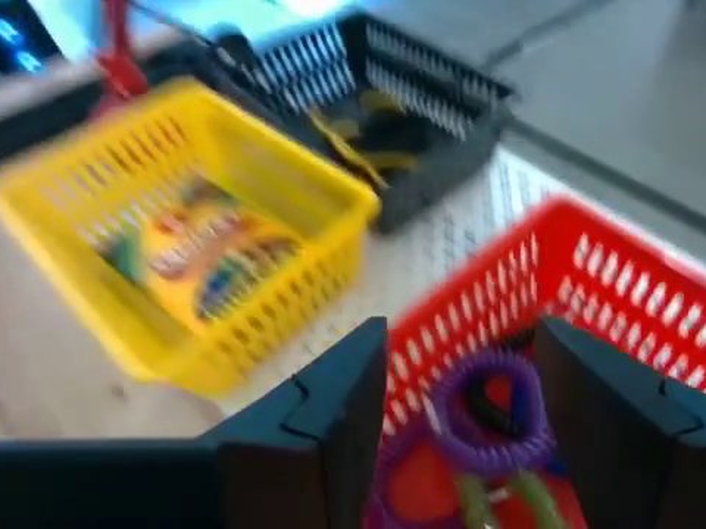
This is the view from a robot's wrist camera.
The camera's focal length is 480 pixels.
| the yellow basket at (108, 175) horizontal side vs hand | left |
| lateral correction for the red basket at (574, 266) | right |
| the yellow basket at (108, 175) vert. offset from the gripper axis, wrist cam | up 0.012 m |
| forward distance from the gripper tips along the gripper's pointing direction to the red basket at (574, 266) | 0.102 m |
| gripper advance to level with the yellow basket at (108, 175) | 0.151 m |
